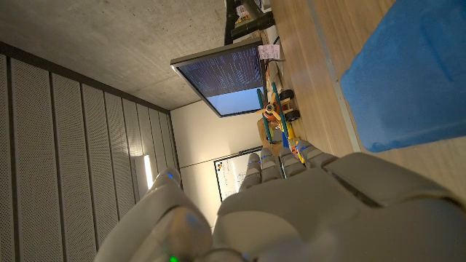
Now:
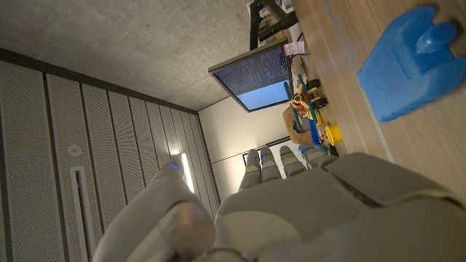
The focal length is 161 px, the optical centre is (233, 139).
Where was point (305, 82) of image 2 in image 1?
[279, 92]
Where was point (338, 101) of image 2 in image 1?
[312, 115]
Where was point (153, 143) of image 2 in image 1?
[108, 141]
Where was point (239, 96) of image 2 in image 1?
[209, 98]
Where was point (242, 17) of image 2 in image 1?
[221, 16]
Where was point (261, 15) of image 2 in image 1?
[239, 14]
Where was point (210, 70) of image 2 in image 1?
[173, 63]
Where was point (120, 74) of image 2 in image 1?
[70, 55]
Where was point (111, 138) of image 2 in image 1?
[47, 131]
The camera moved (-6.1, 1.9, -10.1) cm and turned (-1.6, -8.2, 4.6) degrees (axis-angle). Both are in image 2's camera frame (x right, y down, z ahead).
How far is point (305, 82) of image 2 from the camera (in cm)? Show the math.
In image 1: (279, 92)
Lens distortion: small, but non-square pixels can throw off triangulation
Depth by eye ~ 102.1 cm
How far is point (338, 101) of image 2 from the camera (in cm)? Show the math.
In image 1: (312, 115)
Lens distortion: small
With the camera's turn undone = (312, 115) rotated by (1.6, 8.2, -4.6) degrees = (341, 100)
Parallax in x = 341 - 338 = 3 px, too small to triangulate
Depth by eye ~ 46.9 cm
